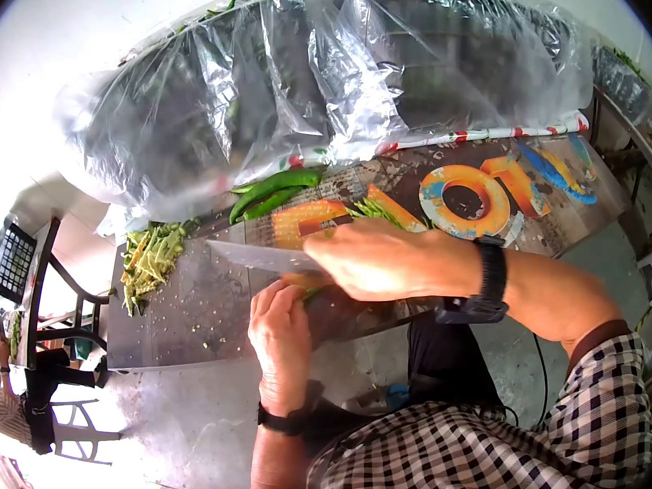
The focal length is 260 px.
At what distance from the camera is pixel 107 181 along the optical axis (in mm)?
253

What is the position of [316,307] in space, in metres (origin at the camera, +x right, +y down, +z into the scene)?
(-0.012, 0.076, 0.310)

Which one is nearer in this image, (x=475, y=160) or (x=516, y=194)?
(x=516, y=194)

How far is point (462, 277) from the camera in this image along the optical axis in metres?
0.16

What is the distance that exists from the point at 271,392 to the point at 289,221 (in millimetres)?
238

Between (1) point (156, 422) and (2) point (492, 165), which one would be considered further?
(1) point (156, 422)

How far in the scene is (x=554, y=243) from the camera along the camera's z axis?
0.29 metres

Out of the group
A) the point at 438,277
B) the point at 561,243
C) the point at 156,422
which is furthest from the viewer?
the point at 156,422

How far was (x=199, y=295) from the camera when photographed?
34.7 centimetres

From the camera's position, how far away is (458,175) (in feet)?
1.22

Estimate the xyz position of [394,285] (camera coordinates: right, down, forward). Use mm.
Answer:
(50, 30, 185)

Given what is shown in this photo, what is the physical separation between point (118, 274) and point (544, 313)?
0.67 m

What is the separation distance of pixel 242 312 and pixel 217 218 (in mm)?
179

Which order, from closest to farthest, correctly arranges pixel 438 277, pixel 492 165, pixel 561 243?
pixel 438 277 < pixel 561 243 < pixel 492 165

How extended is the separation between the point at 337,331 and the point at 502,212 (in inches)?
11.88

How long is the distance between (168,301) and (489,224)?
50.6 cm

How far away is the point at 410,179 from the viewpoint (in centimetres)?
38.4

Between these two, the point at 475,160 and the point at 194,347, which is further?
the point at 475,160

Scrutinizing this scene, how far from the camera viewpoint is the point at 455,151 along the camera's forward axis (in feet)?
1.31

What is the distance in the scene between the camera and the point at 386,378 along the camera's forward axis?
0.88 meters

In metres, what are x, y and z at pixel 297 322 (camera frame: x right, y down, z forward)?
(-0.032, 0.088, 0.281)

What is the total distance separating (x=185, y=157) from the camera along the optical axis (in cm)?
41.1

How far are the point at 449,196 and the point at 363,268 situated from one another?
242 mm
